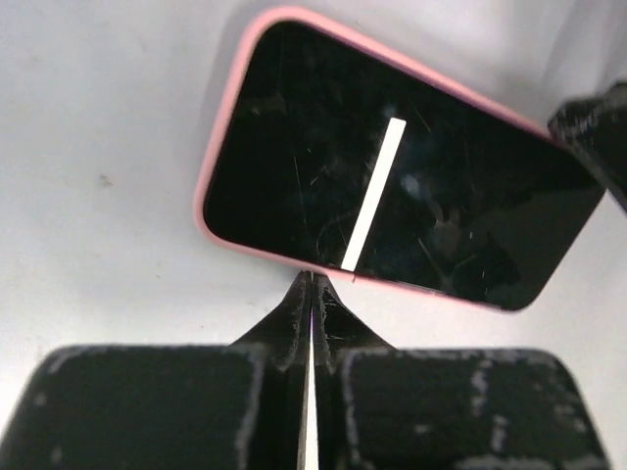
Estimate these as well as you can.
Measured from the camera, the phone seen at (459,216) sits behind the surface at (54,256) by 30 mm.
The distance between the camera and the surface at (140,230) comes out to 128 mm.
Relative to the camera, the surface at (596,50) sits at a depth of 147 mm.
